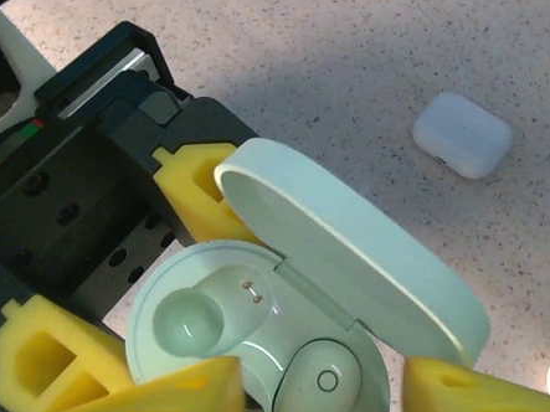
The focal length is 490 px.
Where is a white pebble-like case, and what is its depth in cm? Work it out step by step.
Pixel: (462, 135)
Edge pixels: (424, 109), (500, 160)
Apparent size = sqrt((500 - 424)**2 + (160 - 109)**2) = 92 px
True size ~ 5.8 cm
Depth = focal length * true size / apparent size = 490 * 5.8 / 92 = 30.9 cm
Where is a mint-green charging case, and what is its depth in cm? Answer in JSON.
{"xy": [258, 358], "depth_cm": 10.0}
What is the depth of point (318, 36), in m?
0.37
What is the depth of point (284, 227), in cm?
10.5
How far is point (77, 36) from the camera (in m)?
0.40
